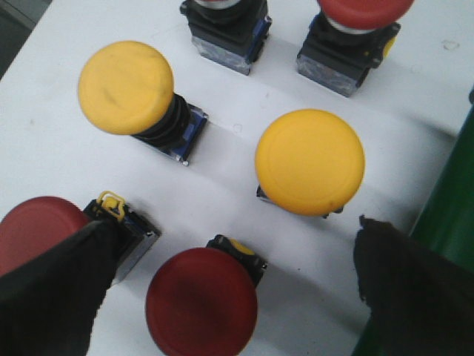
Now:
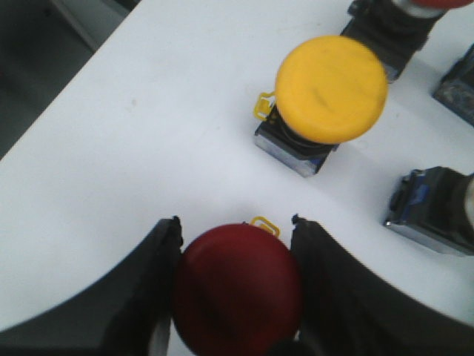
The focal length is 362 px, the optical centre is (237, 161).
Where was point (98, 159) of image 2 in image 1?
[7, 177]
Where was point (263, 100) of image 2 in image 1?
hidden
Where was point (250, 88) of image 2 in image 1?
hidden
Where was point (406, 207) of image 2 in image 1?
hidden
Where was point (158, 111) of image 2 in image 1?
[54, 126]
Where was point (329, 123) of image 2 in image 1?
[118, 117]
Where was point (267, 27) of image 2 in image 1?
[143, 34]
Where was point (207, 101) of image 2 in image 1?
hidden
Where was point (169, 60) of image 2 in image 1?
[60, 79]
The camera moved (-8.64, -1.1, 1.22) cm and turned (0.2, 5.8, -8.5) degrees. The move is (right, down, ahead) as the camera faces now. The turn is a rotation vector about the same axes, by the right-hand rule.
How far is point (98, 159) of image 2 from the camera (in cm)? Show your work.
Match in image 1: (7, 177)
Lens distortion: small
With the camera's turn undone = (7, 177) rotated by (-0.2, -5.8, 8.5) degrees = (-48, 140)
Parallax in x = -48 − 98 = -146 px
Pixels from centre = -48 − 237 = -285 px
Depth = (focal length × move right − pixels from centre × move ahead) / parallax = (362 × (-8.64) − (-285) × 1.22) / (-146) = (-3127.68 − (-347.7)) / (-146) = -2779.98 / (-146) = 19.0 cm
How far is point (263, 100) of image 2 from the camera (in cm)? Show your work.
Match in image 1: hidden, so can't triangulate
Estimated depth ≈ 16.4 cm
